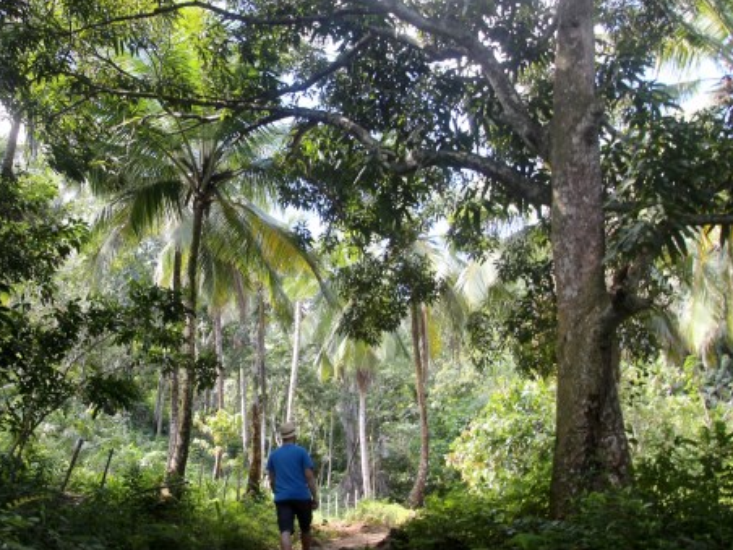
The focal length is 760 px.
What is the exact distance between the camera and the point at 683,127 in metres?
6.20

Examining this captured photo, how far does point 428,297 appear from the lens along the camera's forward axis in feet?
36.7

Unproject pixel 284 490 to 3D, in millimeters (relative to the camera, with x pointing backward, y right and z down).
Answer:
(-8084, -876, 2275)

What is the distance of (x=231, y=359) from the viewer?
111 feet

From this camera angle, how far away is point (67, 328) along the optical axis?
26.0 ft

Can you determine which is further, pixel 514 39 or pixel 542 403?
pixel 542 403

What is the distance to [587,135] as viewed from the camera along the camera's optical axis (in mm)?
6514

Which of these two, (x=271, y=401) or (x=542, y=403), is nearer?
(x=542, y=403)

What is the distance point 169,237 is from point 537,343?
861cm

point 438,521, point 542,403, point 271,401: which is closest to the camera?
point 438,521

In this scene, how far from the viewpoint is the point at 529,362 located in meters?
10.7

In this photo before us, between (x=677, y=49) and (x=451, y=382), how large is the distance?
70.6 feet

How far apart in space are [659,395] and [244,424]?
13602mm

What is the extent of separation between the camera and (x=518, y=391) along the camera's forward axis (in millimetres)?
14575

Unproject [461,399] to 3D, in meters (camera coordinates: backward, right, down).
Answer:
(-33.98, 4.02, 5.39)

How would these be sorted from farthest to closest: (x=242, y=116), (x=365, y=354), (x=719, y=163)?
(x=365, y=354), (x=242, y=116), (x=719, y=163)

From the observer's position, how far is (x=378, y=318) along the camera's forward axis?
35.7ft

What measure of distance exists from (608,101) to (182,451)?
767 centimetres

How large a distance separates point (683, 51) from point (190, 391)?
36.6 feet

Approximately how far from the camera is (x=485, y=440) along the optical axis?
14.9 meters

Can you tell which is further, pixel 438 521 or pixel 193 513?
pixel 193 513

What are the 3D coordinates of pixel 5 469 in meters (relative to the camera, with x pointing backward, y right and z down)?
(-8.18, -4.02, 2.18)

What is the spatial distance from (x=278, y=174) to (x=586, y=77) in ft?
14.7
